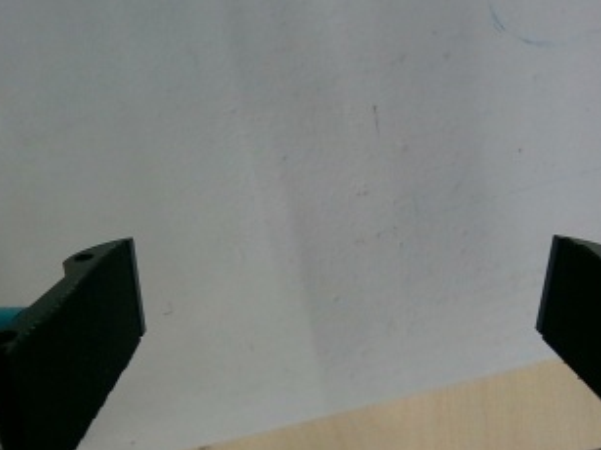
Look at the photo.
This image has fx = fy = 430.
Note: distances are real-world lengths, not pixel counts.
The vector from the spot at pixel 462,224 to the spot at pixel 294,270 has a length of 3.9 inches.
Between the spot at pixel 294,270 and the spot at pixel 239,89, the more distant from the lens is the spot at pixel 294,270.
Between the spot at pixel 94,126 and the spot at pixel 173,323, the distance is 4.6 inches.
